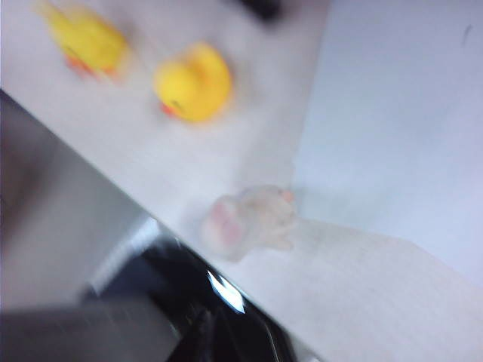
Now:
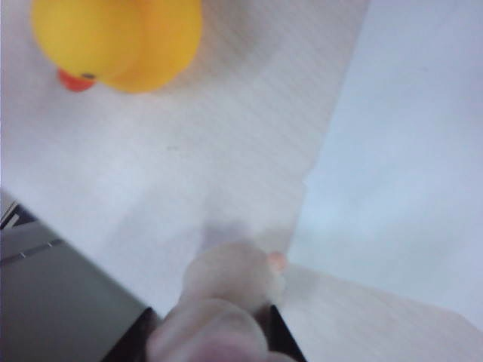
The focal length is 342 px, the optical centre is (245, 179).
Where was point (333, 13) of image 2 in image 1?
[298, 74]
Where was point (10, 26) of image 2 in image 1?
[131, 98]
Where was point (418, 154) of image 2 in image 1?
[356, 141]
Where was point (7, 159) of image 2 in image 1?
[121, 168]
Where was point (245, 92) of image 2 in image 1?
[254, 118]
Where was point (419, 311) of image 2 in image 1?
[376, 241]
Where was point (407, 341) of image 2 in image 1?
[372, 265]
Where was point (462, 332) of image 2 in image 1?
[410, 255]
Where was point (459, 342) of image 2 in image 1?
[410, 263]
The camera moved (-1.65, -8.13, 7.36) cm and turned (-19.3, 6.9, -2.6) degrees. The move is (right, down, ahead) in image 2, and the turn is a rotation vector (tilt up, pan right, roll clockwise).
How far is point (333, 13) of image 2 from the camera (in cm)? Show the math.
Same point in image 1: (298, 74)
Lens distortion: small
Corrected for the turn = (298, 74) rotated by (19.3, -6.9, 2.6) degrees = (270, -68)
Parallax in y = -68 − 13 = -81 px
Pixels from centre = -68 − 179 = -247 px
Depth = (focal length × move down − pixels from centre × move ahead) / parallax = (342 × (-8.13) − (-247) × 7.36) / (-81) = (-2780.46 − (-1817.92)) / (-81) = -962.54 / (-81) = 11.9 cm
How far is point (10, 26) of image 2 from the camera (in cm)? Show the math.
Same point in image 1: (131, 98)
Lens distortion: small
Corrected for the turn = (131, 98) rotated by (19.3, -6.9, 2.6) degrees = (67, -57)
Parallax in y = -57 − 26 = -83 px
Pixels from centre = -57 − 179 = -236 px
Depth = (focal length × move down − pixels from centre × move ahead) / parallax = (342 × (-8.13) − (-236) × 7.36) / (-83) = (-2780.46 − (-1736.96)) / (-83) = -1043.5 / (-83) = 12.6 cm
